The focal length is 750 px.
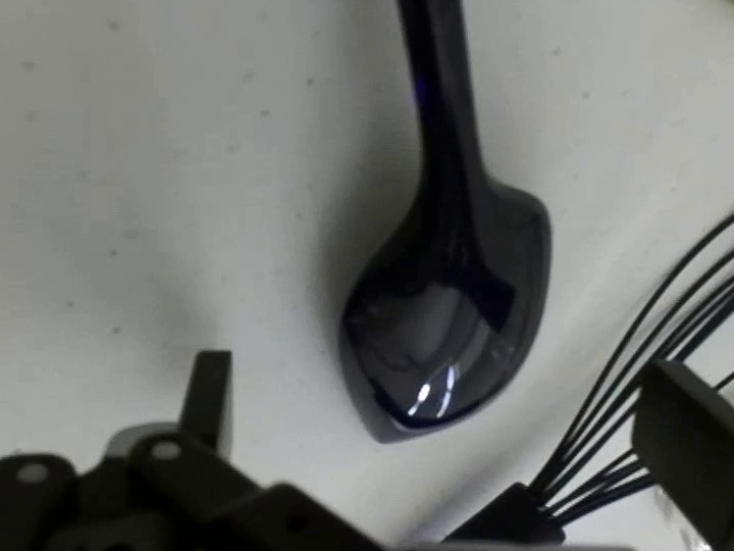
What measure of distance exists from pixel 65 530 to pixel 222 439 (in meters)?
0.036

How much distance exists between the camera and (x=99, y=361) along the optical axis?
149 millimetres

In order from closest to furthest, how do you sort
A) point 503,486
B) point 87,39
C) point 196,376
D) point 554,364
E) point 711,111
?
point 87,39 < point 196,376 < point 711,111 < point 554,364 < point 503,486

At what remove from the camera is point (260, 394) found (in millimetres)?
176

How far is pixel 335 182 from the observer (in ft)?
0.502

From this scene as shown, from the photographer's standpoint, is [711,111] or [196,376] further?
[711,111]

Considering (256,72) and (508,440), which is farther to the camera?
(508,440)

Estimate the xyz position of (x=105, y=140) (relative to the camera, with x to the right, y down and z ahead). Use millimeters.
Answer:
(-45, -23, 125)

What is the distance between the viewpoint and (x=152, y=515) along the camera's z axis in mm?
107

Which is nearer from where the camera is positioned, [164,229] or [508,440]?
[164,229]

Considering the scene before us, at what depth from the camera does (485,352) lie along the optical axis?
6.97 inches

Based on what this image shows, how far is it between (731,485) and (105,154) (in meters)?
0.121

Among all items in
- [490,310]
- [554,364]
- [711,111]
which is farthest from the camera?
[554,364]

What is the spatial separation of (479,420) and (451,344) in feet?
0.206

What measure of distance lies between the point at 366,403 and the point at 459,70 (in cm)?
8.4

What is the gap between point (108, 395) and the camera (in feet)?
0.506

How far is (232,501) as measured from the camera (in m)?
0.095

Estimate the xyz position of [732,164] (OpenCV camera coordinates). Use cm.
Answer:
(9.8, -3.0, 21.3)

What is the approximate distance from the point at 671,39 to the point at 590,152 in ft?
0.096

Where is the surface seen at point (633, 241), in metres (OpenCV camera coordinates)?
(0.072, -0.009, 0.211)

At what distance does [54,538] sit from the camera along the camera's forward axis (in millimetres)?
93

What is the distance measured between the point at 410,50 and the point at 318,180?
0.033 m

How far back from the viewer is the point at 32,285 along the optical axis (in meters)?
0.132
